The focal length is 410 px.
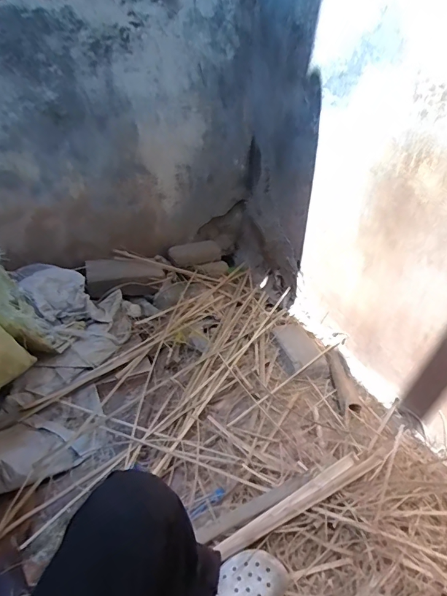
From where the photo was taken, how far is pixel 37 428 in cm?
103.8

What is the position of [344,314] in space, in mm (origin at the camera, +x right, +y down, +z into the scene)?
(380, 52, 1295)

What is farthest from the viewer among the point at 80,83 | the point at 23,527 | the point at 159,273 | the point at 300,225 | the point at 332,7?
the point at 159,273

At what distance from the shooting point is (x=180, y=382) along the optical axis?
47.06 inches

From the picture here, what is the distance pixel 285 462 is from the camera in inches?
37.78

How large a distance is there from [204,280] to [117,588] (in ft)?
3.923

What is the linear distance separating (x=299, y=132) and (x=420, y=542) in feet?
3.562

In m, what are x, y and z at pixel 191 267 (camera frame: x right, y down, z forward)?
(-0.127, -0.123, 1.625)

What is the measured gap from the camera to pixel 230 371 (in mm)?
1227

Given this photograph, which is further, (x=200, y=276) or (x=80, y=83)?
(x=200, y=276)

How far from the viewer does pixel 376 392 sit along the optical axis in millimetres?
1194

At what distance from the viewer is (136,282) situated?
4.796ft

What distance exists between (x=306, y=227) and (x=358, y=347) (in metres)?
0.423

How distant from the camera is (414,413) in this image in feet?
3.535

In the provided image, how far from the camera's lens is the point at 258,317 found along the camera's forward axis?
142.1cm

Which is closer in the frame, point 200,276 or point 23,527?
point 23,527

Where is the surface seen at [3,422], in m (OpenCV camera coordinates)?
(-0.537, 0.305, 1.020)

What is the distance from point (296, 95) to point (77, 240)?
0.879 metres

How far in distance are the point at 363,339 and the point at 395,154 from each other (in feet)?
1.817

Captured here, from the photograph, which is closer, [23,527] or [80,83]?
[23,527]

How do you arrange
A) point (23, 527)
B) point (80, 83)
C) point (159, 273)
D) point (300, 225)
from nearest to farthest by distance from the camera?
1. point (23, 527)
2. point (80, 83)
3. point (300, 225)
4. point (159, 273)

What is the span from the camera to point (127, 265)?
1.507 metres

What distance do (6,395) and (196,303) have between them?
64.9 centimetres
